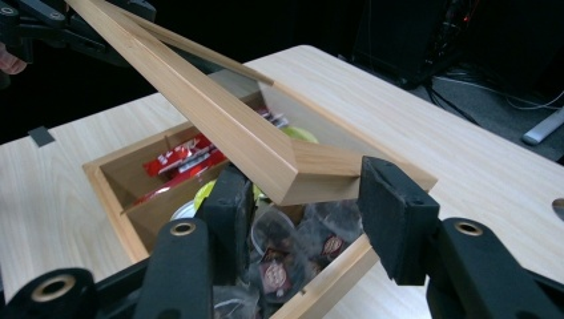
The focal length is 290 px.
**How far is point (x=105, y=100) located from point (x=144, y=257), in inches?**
roughly 31.6 inches

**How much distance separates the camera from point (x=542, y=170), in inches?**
roughly 15.5 inches

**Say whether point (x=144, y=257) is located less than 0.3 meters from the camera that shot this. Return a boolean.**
true

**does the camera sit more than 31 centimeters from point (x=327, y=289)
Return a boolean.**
false

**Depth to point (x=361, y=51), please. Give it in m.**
roughly 1.806 meters

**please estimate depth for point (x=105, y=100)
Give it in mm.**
roughly 846 millimeters

